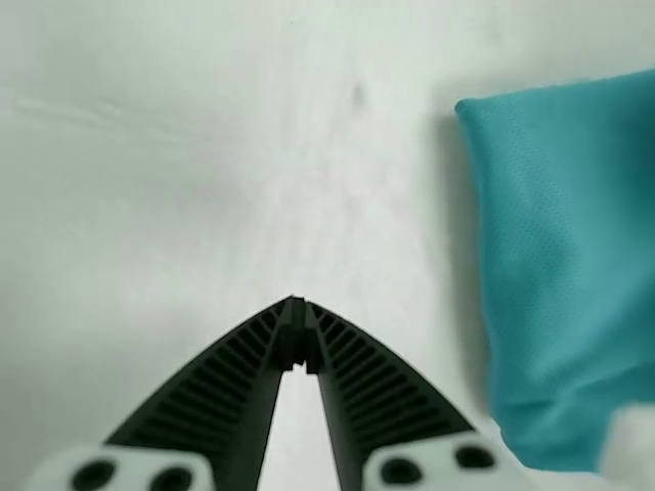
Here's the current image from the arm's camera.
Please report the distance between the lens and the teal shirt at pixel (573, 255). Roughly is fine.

The camera is 0.17m from the teal shirt at pixel (573, 255).

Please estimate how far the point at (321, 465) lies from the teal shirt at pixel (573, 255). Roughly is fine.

0.13m or so.

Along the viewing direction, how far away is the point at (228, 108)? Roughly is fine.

0.18m or so.

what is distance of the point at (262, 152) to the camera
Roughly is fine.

0.18m, roughly.

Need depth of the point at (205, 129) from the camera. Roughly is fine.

Maybe 0.18m.

